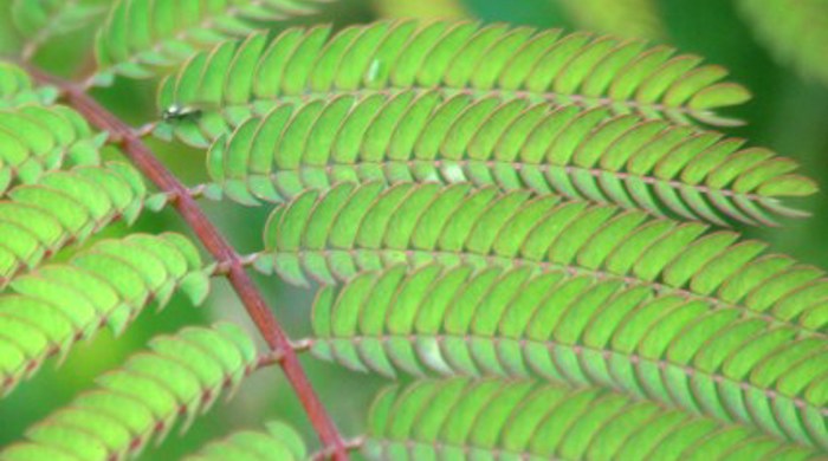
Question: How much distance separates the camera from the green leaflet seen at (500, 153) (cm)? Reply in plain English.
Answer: Along the camera's viewing axis, the green leaflet seen at (500, 153) is 36.1 cm out.

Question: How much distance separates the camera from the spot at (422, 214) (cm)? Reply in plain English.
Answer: Along the camera's viewing axis, the spot at (422, 214) is 34.7 cm out.

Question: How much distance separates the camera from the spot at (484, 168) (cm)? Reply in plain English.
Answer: Along the camera's viewing axis, the spot at (484, 168) is 36.0 cm out.

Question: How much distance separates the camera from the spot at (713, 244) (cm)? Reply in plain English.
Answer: Along the camera's viewing axis, the spot at (713, 244) is 34.5 cm out.

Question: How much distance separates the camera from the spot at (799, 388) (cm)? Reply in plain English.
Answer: Along the camera's viewing axis, the spot at (799, 388) is 33.6 cm out.

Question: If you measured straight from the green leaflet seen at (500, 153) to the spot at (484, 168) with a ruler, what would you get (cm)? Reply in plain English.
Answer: The Euclidean distance from the green leaflet seen at (500, 153) to the spot at (484, 168) measures 0.4 cm.

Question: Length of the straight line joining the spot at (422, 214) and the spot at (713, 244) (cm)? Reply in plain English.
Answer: distance from the spot at (422, 214) to the spot at (713, 244) is roughly 4.7 cm

